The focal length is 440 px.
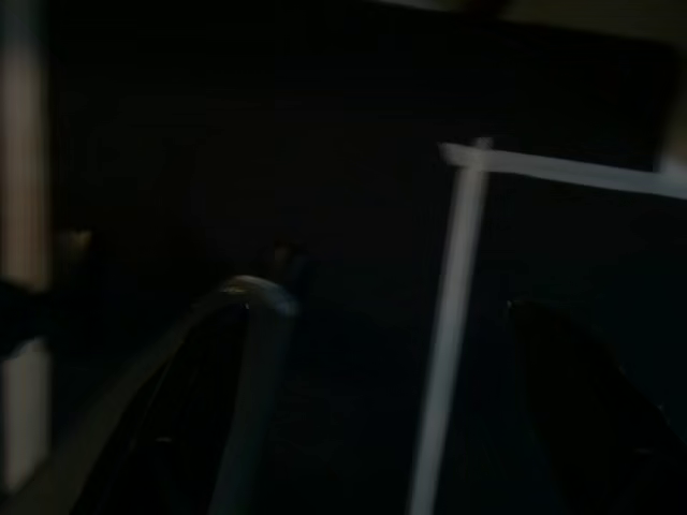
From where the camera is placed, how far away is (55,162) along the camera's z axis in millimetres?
656

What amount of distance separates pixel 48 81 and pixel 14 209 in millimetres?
203

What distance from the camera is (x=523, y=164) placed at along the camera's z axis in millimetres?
670

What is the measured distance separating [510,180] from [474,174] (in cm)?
5.7

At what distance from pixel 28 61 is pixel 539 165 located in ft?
2.54

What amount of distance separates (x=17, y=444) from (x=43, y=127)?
19.71 inches

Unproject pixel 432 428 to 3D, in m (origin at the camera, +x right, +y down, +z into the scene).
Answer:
(0.145, 0.290, 0.715)

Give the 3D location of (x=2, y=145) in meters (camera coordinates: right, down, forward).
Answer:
(-0.508, -0.160, 0.645)

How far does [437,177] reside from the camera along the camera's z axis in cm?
67.1

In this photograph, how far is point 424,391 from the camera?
70.6cm

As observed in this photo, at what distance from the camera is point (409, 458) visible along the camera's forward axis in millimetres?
714

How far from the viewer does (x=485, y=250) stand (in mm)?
685

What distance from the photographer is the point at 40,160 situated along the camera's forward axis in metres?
0.66

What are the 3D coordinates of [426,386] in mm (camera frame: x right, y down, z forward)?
(134, 218, 706)

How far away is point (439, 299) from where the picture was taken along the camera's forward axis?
692 mm

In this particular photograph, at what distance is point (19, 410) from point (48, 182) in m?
0.36

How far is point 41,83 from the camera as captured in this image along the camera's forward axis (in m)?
0.64

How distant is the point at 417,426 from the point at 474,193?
38.8 centimetres
